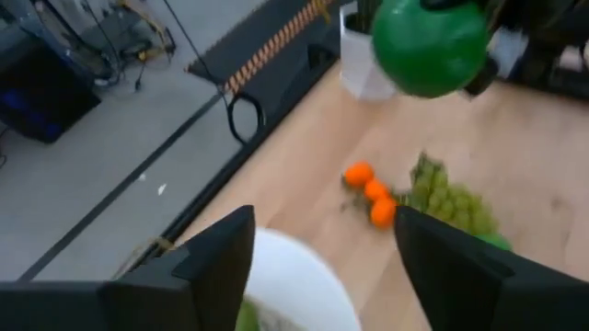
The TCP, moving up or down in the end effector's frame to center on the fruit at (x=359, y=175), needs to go 12 cm down.
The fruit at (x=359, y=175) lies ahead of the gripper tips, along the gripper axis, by 34 cm.
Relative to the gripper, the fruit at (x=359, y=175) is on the right.
